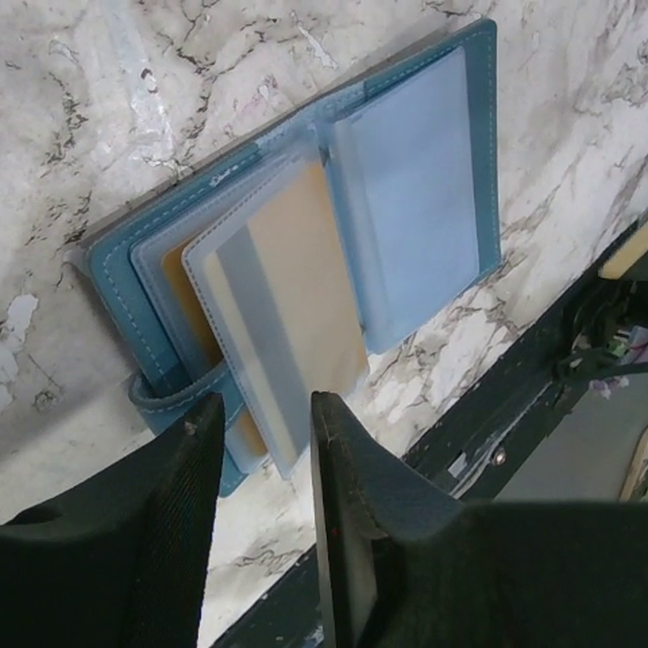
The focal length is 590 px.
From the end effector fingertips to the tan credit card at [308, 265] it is 4.8 cm.
